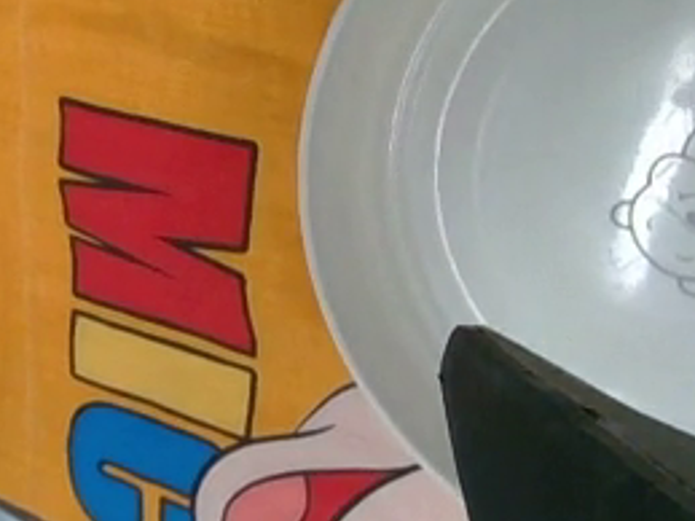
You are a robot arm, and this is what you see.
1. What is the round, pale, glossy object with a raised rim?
A plate or shallow bowl
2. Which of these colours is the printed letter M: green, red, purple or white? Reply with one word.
Red
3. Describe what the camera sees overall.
A shiny pale dish with a line-drawn animal face sits on an orange surface printed with bold cartoon artwork and large colourful letters. A dark, angular piece, probably part of the gripper, reaches in from the lower right.
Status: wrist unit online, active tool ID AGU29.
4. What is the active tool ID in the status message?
The active tool ID is AGU29.
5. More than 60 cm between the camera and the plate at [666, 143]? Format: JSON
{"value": false}
